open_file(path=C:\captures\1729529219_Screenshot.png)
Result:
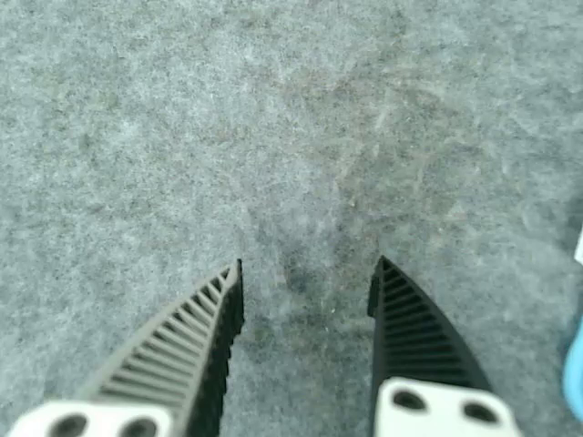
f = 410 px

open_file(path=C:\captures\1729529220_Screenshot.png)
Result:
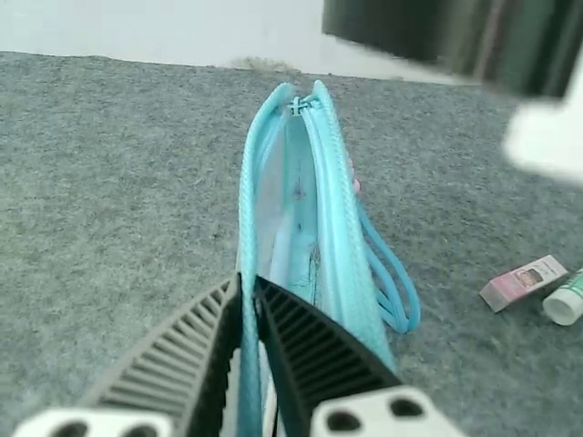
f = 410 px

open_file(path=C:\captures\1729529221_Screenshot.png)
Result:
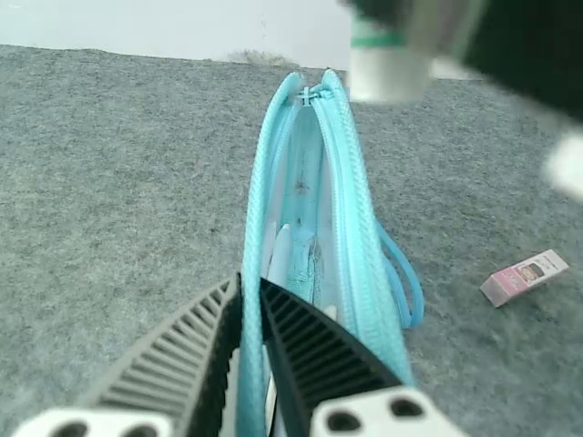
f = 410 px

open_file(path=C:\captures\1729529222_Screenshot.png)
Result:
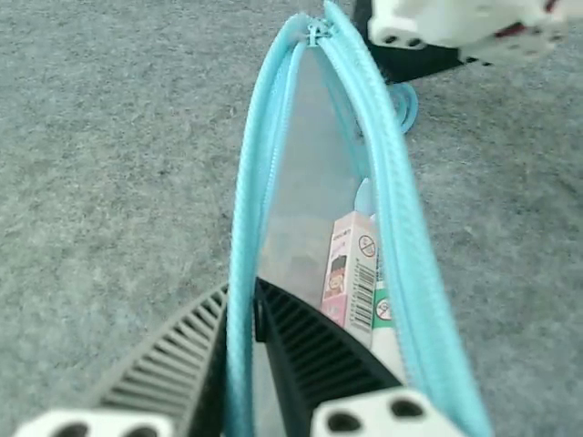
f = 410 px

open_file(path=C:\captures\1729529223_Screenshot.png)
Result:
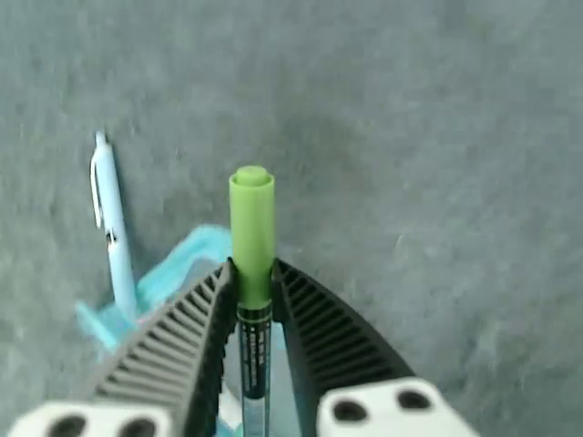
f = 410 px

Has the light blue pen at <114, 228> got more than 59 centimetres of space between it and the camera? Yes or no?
No.
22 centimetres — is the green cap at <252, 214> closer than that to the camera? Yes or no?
Yes.
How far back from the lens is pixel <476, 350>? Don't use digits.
Twenty-eight centimetres.
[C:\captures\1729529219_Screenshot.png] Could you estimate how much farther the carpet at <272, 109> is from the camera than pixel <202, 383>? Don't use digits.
Seven centimetres.
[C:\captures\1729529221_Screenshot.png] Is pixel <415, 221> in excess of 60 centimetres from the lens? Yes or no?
No.
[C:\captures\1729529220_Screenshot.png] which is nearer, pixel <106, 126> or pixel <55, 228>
Pixel <55, 228>.
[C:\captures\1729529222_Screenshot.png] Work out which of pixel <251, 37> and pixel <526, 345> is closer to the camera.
Pixel <526, 345>.
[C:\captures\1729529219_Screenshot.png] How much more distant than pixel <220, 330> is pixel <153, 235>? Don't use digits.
Four centimetres.
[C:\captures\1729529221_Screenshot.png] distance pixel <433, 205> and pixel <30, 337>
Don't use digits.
Thirty-seven centimetres.
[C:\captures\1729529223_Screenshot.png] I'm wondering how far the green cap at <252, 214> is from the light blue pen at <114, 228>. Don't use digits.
Sixteen centimetres.
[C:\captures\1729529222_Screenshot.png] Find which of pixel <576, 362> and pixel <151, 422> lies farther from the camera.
Pixel <576, 362>.
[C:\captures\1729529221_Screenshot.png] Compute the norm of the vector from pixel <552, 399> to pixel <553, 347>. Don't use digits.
Four centimetres.
